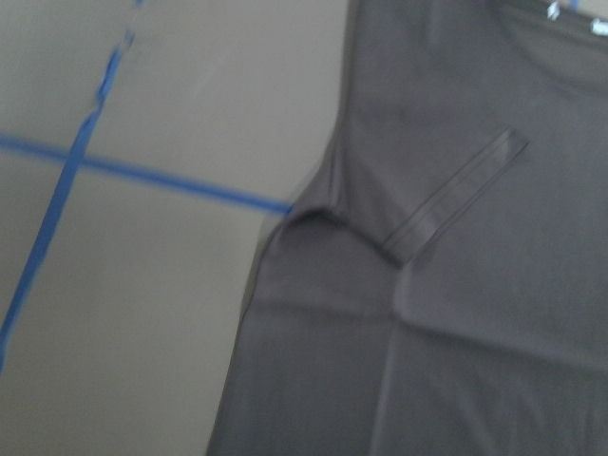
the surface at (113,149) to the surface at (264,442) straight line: 22.6 centimeters
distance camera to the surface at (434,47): 39.5 centimeters
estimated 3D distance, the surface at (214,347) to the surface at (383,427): 12.7 centimeters
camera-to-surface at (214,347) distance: 29.4 centimeters
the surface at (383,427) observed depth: 30.0 centimeters
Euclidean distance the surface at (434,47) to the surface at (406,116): 8.0 centimeters
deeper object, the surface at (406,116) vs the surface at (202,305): The surface at (406,116)
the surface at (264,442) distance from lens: 28.4 centimeters
